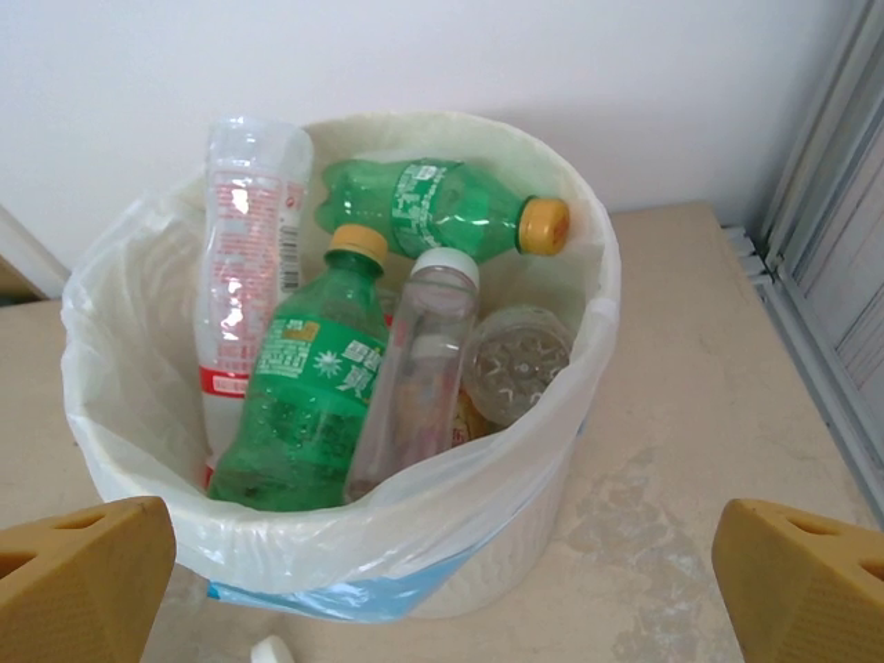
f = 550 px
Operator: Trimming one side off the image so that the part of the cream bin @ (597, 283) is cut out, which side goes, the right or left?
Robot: Right.
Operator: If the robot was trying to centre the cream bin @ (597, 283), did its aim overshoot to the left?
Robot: Yes.
